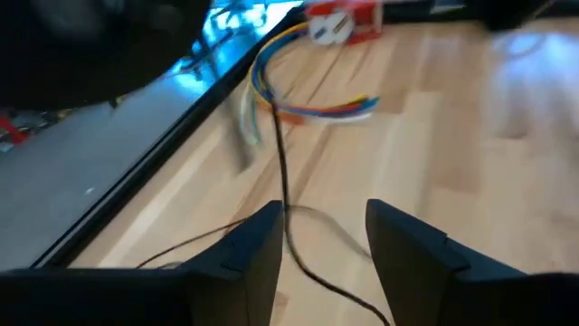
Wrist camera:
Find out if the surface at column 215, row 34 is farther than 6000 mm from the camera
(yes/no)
No
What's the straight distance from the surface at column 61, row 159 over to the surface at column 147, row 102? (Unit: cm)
73.0
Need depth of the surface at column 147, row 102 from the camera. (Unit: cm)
237.2
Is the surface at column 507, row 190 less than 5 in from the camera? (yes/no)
No
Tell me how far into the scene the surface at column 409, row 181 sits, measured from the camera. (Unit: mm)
284
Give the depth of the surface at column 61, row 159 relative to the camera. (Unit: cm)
200.2
